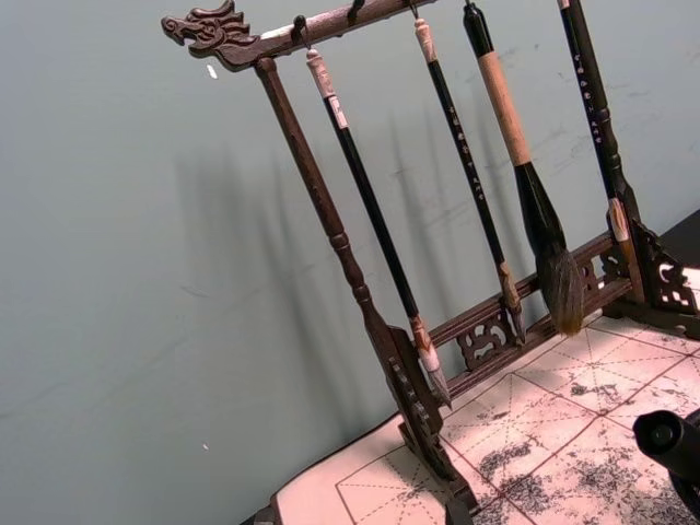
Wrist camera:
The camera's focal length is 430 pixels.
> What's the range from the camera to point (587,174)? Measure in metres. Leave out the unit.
0.645
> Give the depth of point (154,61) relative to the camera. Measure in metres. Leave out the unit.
0.455
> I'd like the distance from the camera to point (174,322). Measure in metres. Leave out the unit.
0.488
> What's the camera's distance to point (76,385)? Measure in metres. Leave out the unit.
0.464
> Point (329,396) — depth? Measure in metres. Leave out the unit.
0.559
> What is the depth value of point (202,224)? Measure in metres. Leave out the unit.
0.487
